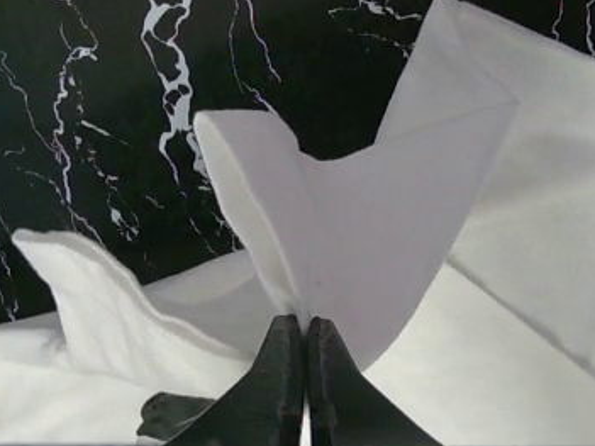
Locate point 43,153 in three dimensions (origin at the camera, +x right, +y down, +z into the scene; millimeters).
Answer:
(-130, -35, 345)

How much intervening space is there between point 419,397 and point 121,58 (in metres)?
0.208

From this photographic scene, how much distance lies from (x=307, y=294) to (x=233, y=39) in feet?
0.571

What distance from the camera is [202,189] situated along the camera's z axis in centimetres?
31.7

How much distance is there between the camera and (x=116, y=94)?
12.78 inches

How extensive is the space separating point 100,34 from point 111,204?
0.268ft

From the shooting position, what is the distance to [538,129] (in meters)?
0.253

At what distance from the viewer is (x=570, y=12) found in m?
0.253

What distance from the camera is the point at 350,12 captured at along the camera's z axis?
11.06 inches

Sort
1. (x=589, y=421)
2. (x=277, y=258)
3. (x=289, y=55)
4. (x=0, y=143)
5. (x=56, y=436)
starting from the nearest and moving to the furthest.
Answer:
(x=277, y=258) < (x=589, y=421) < (x=289, y=55) < (x=56, y=436) < (x=0, y=143)

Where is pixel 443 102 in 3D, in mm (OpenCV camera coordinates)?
(57, -47, 261)

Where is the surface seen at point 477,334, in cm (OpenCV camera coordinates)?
(7.3, 4.5, 26.6)

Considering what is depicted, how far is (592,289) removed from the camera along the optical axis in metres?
0.256

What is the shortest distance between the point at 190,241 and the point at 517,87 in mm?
165

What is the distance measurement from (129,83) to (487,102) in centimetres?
16.8

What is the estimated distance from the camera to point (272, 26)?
0.962ft

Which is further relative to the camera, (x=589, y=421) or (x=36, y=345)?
(x=36, y=345)

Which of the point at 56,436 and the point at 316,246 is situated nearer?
the point at 316,246

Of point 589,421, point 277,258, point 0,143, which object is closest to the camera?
point 277,258

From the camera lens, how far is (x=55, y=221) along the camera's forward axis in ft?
1.144

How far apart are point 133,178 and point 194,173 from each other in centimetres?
3.4

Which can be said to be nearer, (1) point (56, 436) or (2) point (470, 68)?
(2) point (470, 68)

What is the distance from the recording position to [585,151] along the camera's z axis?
0.249 m
